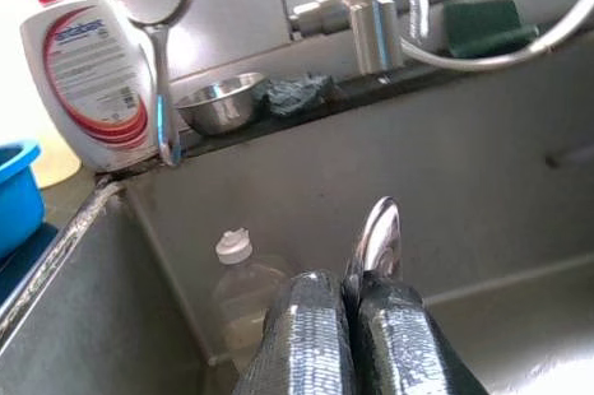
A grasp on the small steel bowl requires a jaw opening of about 7.1 centimeters.
